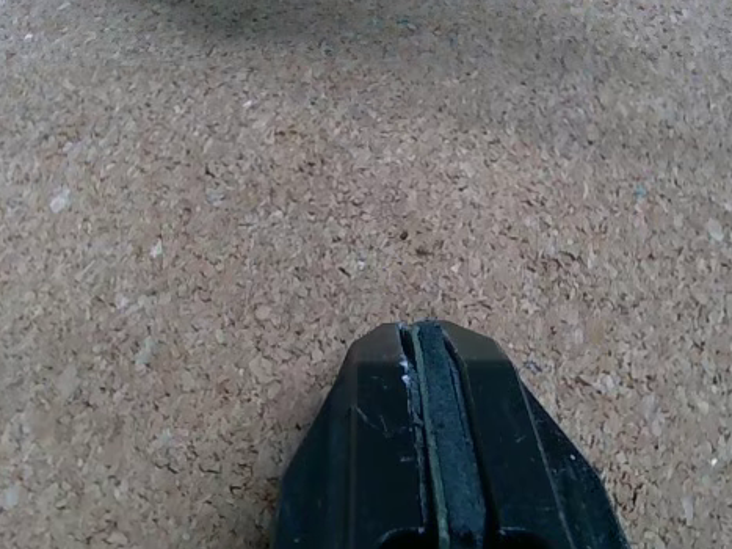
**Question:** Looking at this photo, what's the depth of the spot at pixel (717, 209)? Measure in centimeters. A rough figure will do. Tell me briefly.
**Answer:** Roughly 12cm.

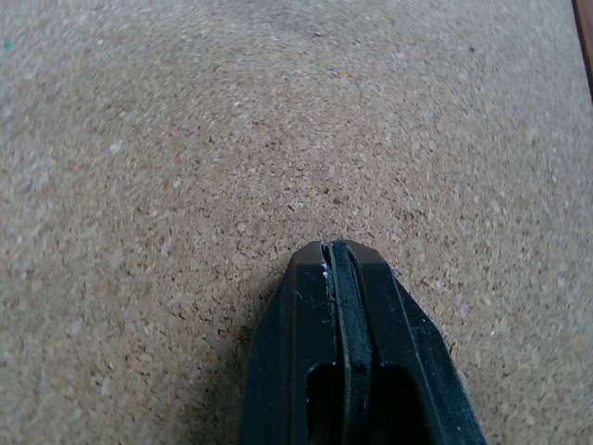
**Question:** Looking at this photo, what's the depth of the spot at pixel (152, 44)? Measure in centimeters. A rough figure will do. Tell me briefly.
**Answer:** Roughly 14cm.

